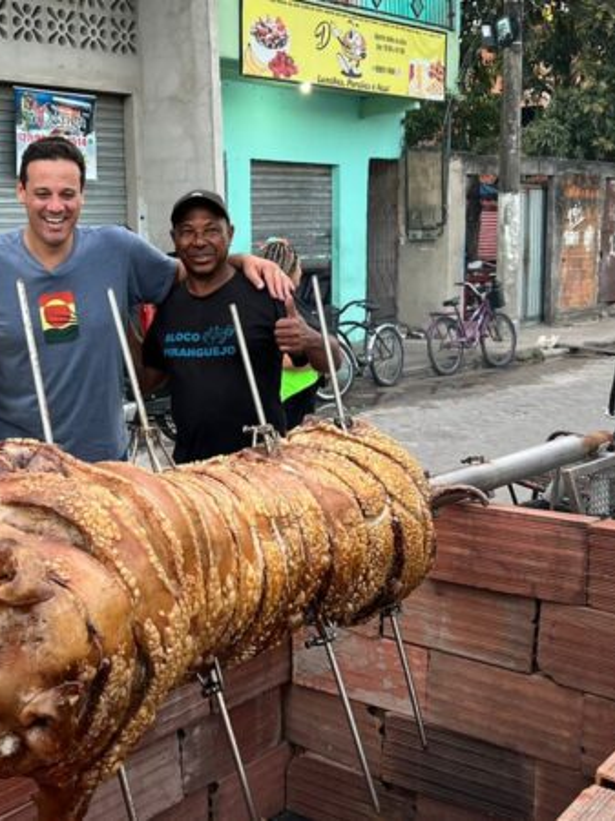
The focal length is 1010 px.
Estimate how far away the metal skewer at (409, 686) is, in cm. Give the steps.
Endpoints: (391, 608), (421, 748)
Real size ≈ 36.8 cm
Apparent size = √((421 - 391)² + (748 - 608)²) = 143 px
Distance from the camera = focal length × real size / apparent size = 1010 × 36.8 / 143 = 259.9 cm
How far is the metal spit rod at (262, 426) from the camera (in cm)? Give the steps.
Endpoints: (229, 307), (275, 446)
Real size ≈ 31.6 cm
Apparent size = √((275 - 229)² + (446 - 307)²) = 146 px
Distance from the camera = focal length × real size / apparent size = 1010 × 31.6 / 146 = 218.6 cm
